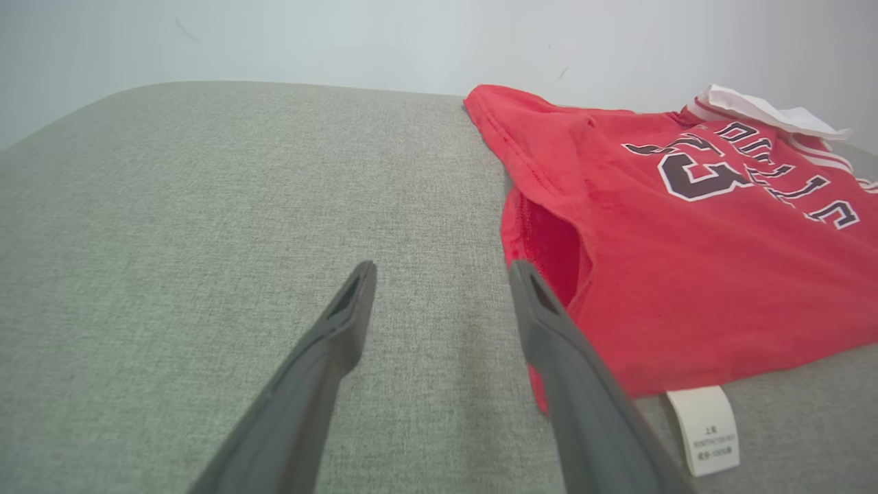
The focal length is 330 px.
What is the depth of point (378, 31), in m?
0.492
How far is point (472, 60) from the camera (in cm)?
52.4
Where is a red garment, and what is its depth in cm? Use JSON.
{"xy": [690, 224], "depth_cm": 20.2}
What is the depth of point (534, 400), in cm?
13.8
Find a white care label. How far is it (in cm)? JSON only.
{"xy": [702, 407], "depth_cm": 13.5}
